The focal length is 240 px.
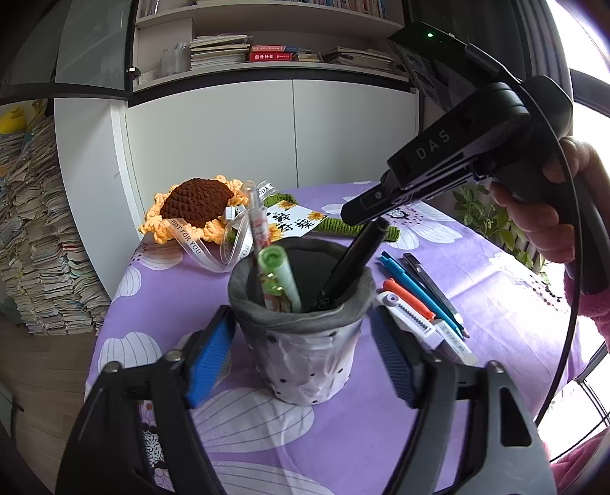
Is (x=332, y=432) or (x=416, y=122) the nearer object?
(x=332, y=432)

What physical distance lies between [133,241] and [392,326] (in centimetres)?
74.3

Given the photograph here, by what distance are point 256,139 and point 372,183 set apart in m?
0.360

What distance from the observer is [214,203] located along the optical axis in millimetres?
332

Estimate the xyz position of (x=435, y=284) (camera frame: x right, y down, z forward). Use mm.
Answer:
(150, 41, 240)

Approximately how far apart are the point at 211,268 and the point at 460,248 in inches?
13.96

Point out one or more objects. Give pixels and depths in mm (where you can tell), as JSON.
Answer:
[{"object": "white cutter", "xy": [404, 315], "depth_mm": 191}, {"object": "grey-rimmed white dotted pen cup", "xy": [300, 342], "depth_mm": 94}, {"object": "crochet sunflower", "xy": [198, 205], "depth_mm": 321}, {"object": "black marker", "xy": [354, 263], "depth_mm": 112}, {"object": "green pen", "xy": [280, 277]}, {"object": "printed card", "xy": [294, 222], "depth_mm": 323}]

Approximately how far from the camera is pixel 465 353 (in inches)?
5.87

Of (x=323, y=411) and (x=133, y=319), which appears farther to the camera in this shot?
(x=133, y=319)

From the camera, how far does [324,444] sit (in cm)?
11.2

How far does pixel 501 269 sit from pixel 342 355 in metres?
0.299

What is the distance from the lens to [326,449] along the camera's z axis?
108 millimetres

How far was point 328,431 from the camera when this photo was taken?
11.9 centimetres

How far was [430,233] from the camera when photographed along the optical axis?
346mm

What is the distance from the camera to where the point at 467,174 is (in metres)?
0.123

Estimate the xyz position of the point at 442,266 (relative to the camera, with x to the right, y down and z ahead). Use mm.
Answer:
(178, 23, 268)

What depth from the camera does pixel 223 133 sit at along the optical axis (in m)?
0.586

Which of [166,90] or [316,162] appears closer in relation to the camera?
[166,90]
